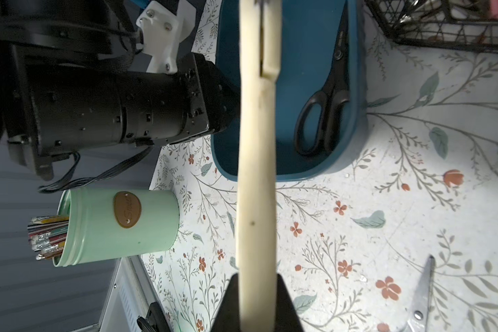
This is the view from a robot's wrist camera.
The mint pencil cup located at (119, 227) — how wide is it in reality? Measured across, the mint pencil cup located at (119, 227) comes to 3.9 inches.
